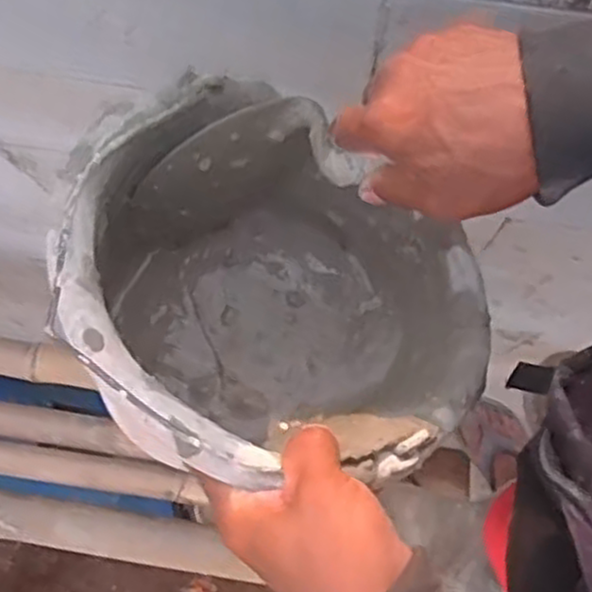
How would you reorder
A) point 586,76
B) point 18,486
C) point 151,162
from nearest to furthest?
point 586,76 < point 151,162 < point 18,486

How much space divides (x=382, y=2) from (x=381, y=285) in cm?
18.8

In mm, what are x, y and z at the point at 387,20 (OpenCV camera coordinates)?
(63, -190, 516)

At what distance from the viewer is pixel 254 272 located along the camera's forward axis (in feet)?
1.72

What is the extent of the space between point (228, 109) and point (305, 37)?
133 millimetres

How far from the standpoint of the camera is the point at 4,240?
1375mm

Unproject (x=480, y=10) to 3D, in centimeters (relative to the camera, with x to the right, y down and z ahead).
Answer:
(12.1, -18.7, 48.9)

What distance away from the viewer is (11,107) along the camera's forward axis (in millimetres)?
797

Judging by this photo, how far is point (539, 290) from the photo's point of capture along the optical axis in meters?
1.07

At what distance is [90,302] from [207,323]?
0.16 meters

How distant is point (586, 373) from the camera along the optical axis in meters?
0.34

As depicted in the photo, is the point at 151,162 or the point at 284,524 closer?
the point at 284,524

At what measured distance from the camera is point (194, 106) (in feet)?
1.46

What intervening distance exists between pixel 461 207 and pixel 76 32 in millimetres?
401

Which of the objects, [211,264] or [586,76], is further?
[211,264]

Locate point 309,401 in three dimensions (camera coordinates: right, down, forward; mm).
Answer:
(9, 68, 490)

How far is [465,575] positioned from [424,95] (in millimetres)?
374

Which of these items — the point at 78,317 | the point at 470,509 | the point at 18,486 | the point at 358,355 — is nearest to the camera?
the point at 78,317

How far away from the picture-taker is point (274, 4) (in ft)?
1.71

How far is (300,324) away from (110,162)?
0.17m

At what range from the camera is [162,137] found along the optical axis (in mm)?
448

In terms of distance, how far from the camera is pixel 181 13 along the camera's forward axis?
0.55m

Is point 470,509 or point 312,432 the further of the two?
point 470,509
